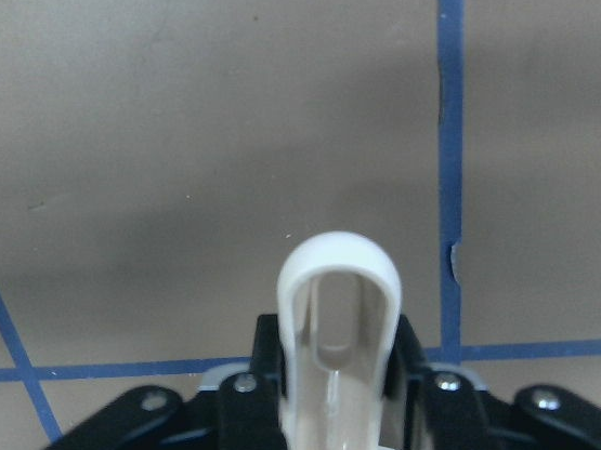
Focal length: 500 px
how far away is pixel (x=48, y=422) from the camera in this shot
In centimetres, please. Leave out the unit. 31.1
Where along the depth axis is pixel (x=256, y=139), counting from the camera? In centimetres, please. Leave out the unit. 22.6
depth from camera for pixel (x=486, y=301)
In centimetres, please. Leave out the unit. 25.0
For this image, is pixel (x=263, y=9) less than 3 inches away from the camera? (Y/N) N
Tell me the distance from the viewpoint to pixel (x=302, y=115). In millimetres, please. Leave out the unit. 220
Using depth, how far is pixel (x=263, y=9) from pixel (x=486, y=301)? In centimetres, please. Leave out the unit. 17.2
